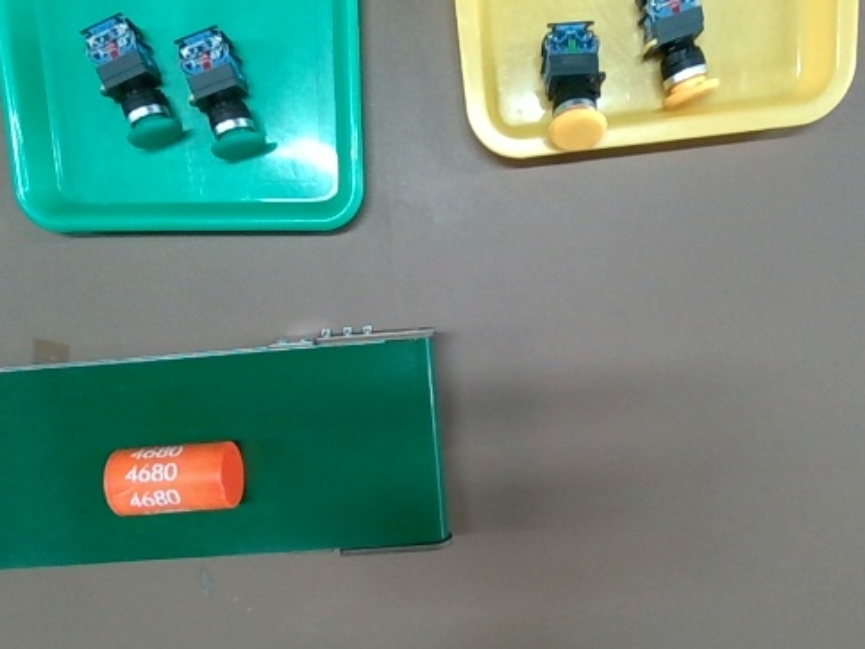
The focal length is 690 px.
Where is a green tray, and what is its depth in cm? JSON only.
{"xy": [79, 181], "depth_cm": 51.6}
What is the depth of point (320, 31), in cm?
49.0
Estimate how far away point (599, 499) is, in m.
0.568
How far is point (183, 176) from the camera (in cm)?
51.4
